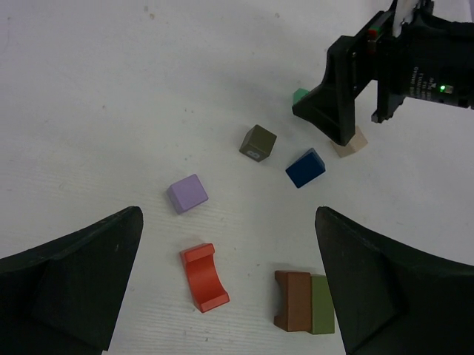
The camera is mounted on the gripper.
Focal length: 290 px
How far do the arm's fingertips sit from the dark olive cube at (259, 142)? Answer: I estimate 19.4 cm.
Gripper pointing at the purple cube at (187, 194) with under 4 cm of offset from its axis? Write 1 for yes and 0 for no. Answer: 0
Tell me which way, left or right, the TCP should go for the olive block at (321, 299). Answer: Should be right.
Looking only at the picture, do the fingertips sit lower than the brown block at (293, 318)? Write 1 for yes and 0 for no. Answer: 0.
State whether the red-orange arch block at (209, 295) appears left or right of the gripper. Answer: Looks like left.
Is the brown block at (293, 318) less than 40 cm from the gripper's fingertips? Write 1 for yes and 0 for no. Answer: 1
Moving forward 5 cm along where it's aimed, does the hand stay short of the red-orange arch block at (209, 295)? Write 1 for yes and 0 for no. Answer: 0
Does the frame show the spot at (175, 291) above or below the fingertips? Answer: The spot at (175, 291) appears below the fingertips in the frame.
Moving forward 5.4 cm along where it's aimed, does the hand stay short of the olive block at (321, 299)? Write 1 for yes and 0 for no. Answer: 0
